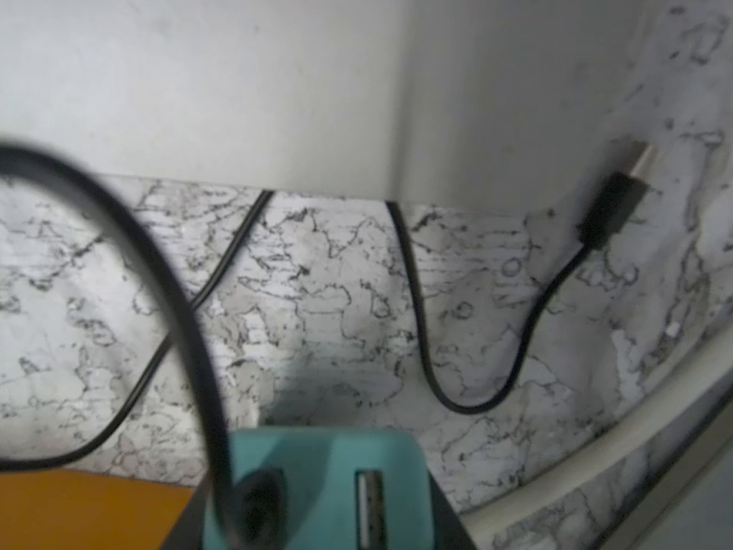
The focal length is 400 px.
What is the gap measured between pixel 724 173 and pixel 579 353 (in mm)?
51

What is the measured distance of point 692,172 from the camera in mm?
99

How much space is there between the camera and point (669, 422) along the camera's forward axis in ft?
0.45

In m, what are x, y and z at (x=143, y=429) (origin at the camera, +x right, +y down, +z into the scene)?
(-0.061, 0.039, 0.102)

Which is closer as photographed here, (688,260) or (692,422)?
(688,260)

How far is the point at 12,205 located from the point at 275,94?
59 mm

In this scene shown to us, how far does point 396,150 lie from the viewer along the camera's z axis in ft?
0.24

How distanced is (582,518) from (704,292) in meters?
0.09

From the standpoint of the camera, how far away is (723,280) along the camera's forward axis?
11.6cm

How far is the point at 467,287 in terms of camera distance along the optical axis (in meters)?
0.10

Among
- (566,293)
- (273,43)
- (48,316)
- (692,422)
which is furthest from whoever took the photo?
(692,422)

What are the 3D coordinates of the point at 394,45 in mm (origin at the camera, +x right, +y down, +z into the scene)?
(4, -36, 67)

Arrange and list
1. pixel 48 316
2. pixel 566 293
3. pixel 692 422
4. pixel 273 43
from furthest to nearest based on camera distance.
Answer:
pixel 692 422, pixel 566 293, pixel 48 316, pixel 273 43

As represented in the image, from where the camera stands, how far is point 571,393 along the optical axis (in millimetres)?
126

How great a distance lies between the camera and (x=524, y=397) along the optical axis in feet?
0.41

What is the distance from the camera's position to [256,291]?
92 mm

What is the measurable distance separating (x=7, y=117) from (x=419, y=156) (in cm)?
7.0

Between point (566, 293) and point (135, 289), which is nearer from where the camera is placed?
point (135, 289)

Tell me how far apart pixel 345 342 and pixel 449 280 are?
0.03 m

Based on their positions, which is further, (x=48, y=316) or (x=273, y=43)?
(x=48, y=316)

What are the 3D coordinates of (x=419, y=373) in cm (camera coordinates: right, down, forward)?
(1.4, 2.5, 11.3)

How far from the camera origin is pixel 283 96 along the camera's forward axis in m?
0.07

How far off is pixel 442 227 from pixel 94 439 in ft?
0.34
